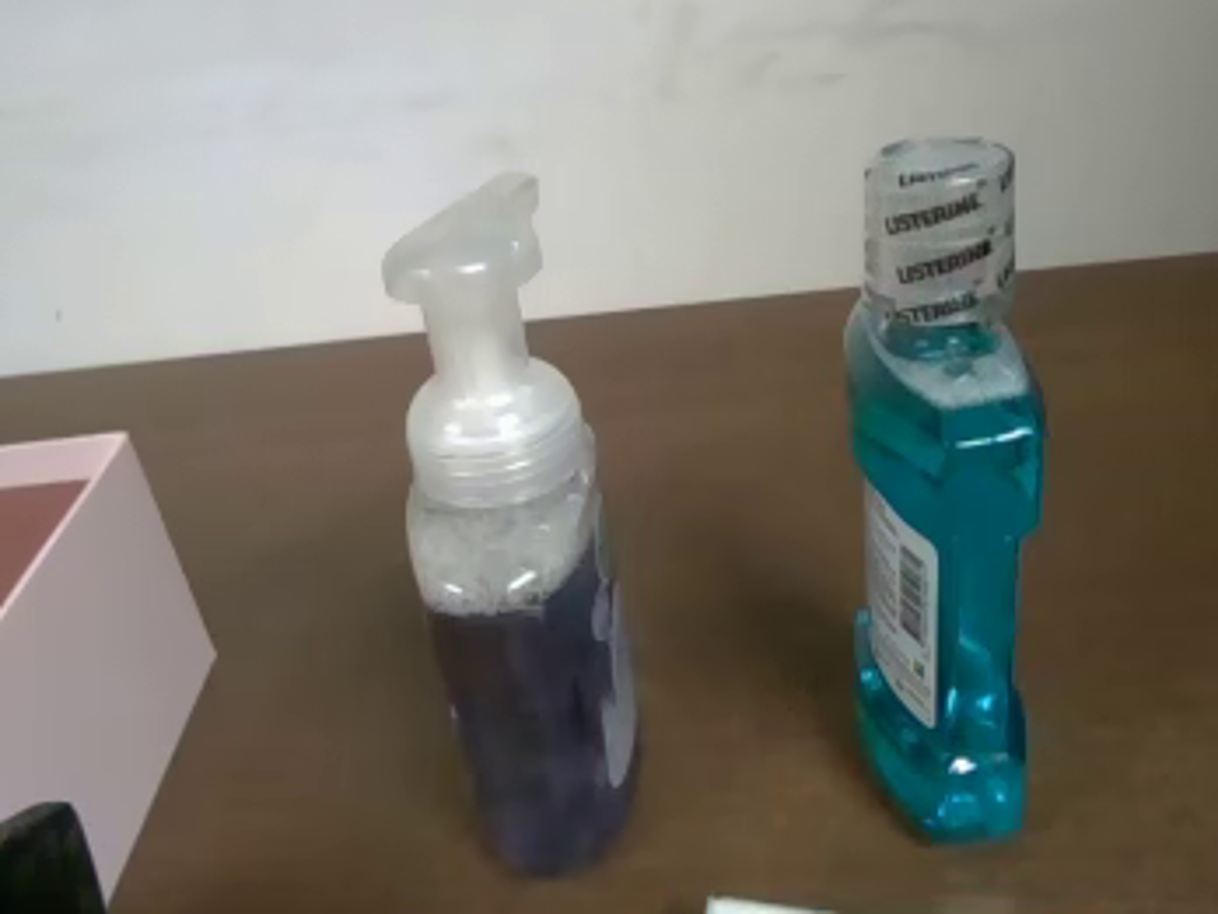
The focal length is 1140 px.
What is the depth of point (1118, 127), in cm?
56.7
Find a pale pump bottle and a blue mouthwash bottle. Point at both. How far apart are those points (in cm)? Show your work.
Pale pump bottle: at (505, 506), depth ≈ 25.4 cm
Blue mouthwash bottle: at (950, 418), depth ≈ 23.3 cm
Offset in the image plane ≈ 9.5 cm
Depth offset = 25.4 - 23.3 = 2.1 cm
Distance = √(offset in the image plane² + depth offset²) = √(9.5² + 2.1²) = 9.7 cm
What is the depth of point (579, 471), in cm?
26.8
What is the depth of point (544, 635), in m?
0.264
